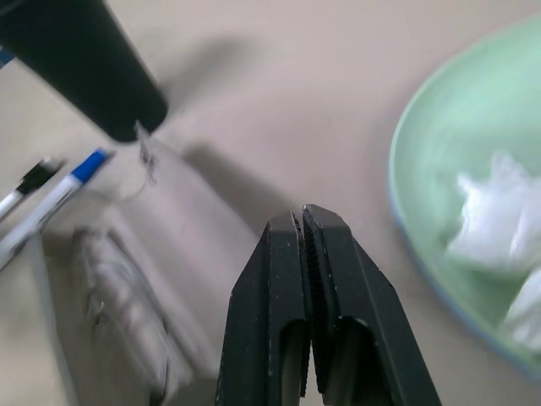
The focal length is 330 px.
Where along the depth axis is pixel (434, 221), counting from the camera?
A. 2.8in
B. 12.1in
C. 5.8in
C.
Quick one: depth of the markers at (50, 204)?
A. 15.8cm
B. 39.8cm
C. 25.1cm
C.
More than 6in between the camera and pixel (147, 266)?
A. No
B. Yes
B.
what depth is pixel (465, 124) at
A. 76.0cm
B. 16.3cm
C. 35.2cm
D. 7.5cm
B.
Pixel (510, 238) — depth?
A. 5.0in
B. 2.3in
A.
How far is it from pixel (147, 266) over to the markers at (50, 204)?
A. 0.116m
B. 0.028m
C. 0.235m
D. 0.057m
A.
